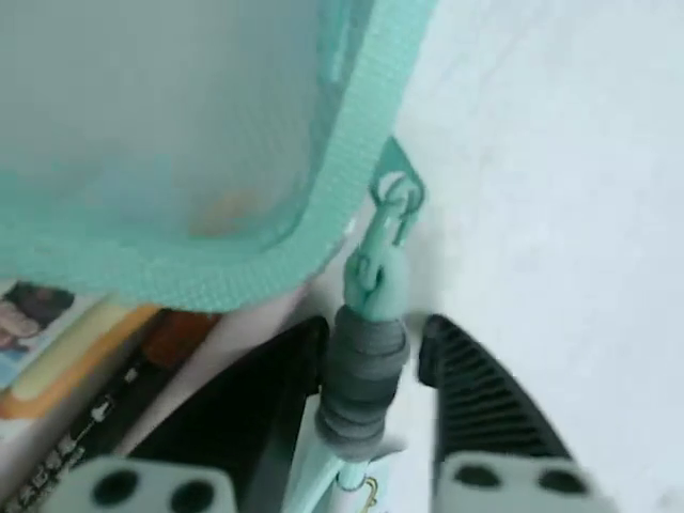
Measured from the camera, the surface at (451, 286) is 143 mm away.
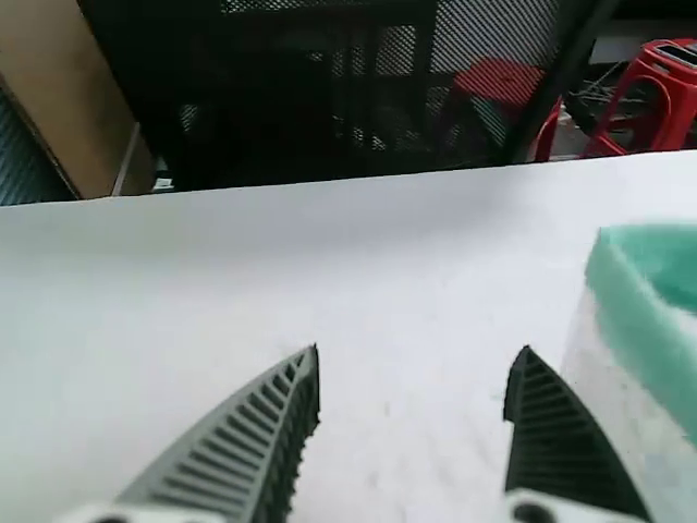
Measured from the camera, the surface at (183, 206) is 437 mm away.
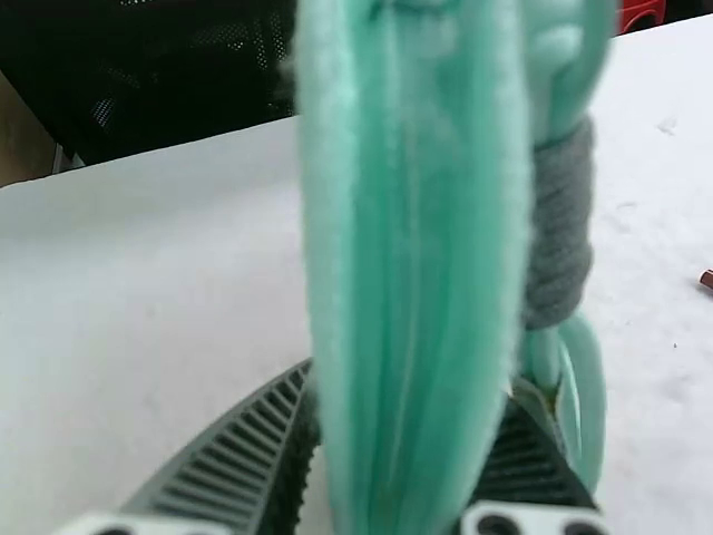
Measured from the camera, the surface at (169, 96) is 525 mm away.
